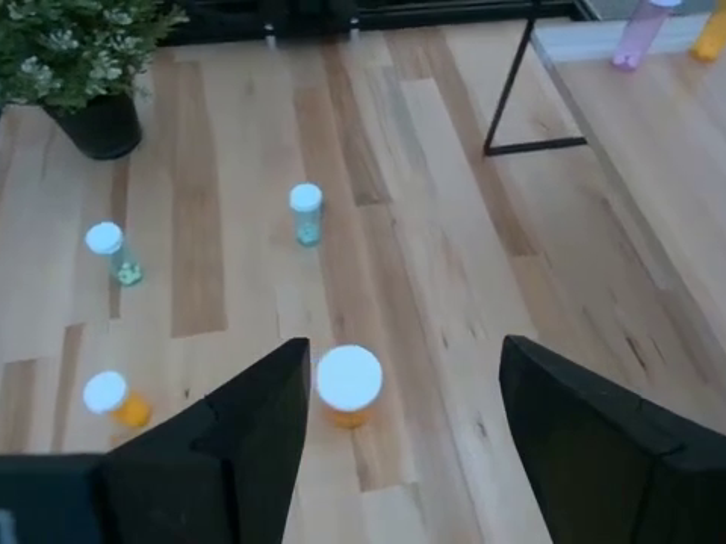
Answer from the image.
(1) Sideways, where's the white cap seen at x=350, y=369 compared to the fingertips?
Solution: left: 2 centimetres
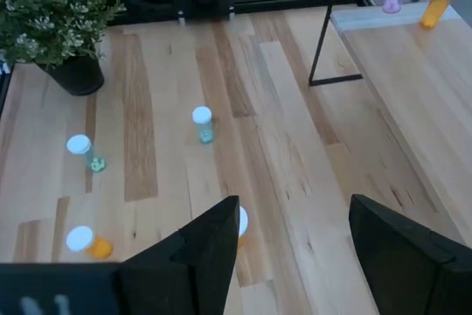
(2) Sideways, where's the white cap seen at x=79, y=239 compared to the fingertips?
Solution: left: 22 centimetres
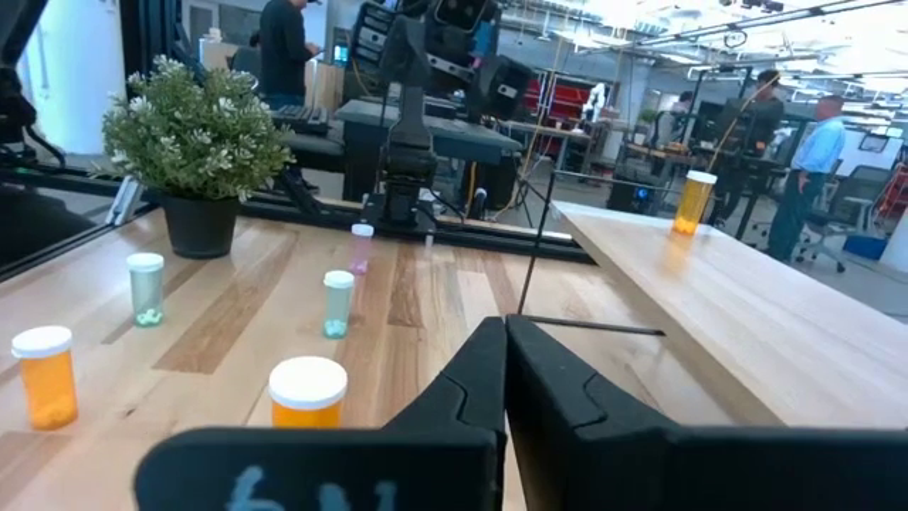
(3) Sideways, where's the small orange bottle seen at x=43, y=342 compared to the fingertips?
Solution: left: 26 centimetres
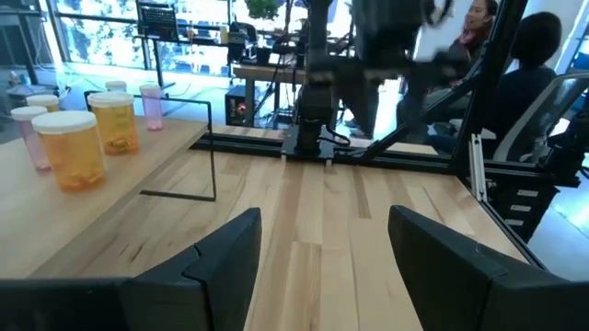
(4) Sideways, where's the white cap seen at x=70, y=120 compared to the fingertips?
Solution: left: 21 centimetres
